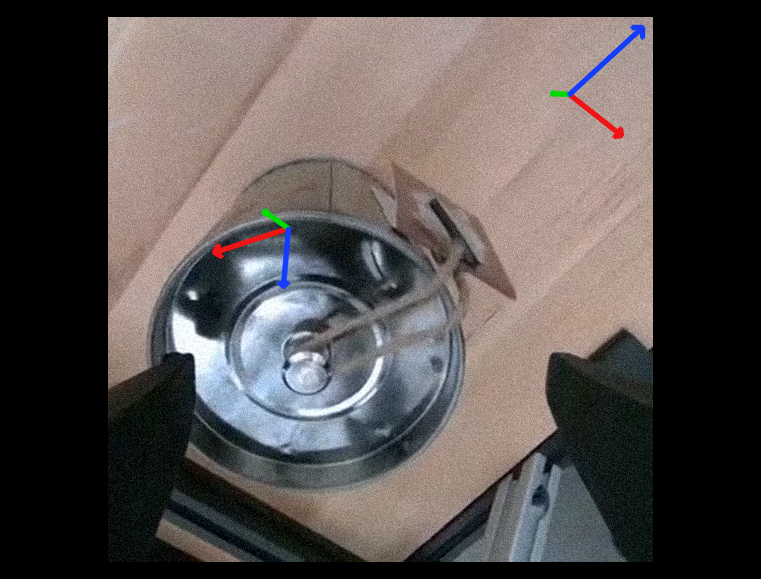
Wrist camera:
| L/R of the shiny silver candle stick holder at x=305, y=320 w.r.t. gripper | left |
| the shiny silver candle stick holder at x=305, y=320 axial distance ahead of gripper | 15mm |
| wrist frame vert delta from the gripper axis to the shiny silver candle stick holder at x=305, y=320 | up: 8mm |
